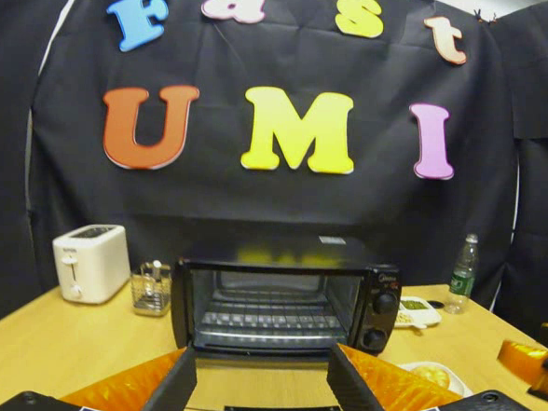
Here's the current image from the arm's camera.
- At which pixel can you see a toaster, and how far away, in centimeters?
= (92,262), 50.9 cm
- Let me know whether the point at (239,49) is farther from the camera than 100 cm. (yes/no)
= no
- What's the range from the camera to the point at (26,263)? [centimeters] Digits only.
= 69.7
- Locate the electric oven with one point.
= (285,296)
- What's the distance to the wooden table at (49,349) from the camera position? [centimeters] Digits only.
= 32.6
